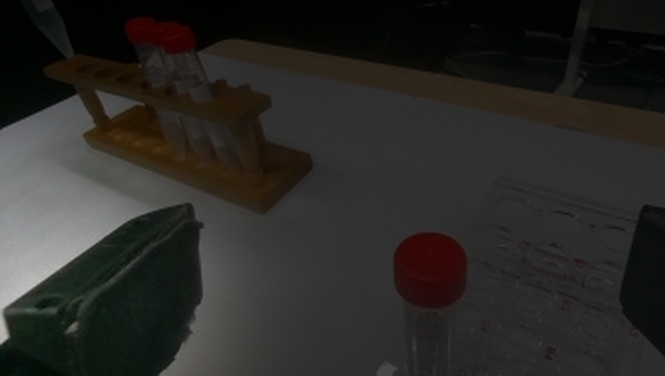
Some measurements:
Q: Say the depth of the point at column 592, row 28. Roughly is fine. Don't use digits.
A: One thousand eight hundred fifty-three millimetres.
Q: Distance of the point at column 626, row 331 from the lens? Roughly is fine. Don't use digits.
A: One hundred fifty-one millimetres.
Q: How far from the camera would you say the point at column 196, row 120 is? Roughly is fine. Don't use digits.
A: Three hundred forty-five millimetres.
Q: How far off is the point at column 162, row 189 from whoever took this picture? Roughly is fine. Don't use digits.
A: Three hundred eighty-five millimetres.
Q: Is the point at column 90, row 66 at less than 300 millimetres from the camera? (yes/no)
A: No.
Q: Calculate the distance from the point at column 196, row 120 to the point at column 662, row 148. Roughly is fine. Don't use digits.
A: Three hundred seventy-five millimetres.
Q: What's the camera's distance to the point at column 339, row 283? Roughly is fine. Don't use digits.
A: Two hundred seventy-seven millimetres.
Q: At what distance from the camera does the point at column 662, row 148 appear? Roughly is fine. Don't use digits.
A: Three hundred thirty-two millimetres.
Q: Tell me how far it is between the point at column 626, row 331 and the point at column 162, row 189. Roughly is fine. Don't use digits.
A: Three hundred fifty millimetres.
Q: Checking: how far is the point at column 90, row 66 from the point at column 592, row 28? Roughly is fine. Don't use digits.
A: Two thousand eighty-nine millimetres.
